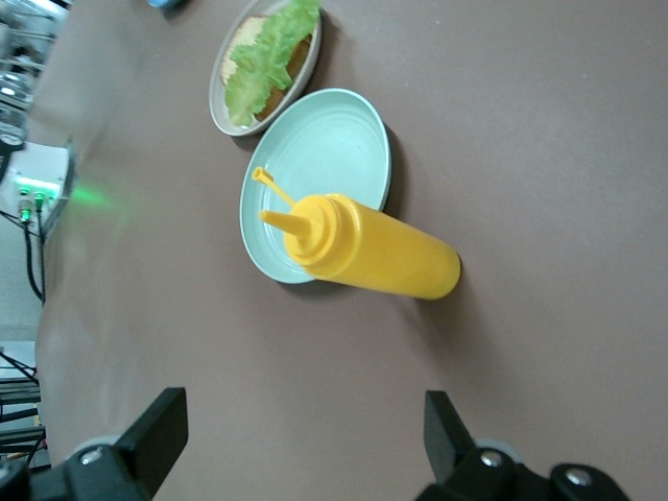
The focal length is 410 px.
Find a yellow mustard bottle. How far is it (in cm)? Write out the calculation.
Location: (344, 242)
Edges: (337, 282), (362, 205)
Apparent span = √((362 - 337)² + (282 - 205)²) = 81 px
True span ≈ 4.3 cm
Depth = focal length × true span / apparent span = 410 × 4.3 / 81 = 21.8 cm
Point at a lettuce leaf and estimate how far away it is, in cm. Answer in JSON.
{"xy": [261, 62], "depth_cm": 46.0}
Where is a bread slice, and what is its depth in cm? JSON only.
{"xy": [248, 30], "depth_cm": 51.9}
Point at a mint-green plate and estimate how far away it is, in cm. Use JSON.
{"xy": [326, 146], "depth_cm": 42.1}
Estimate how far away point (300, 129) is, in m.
0.44
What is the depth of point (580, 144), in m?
0.27
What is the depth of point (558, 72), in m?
0.29
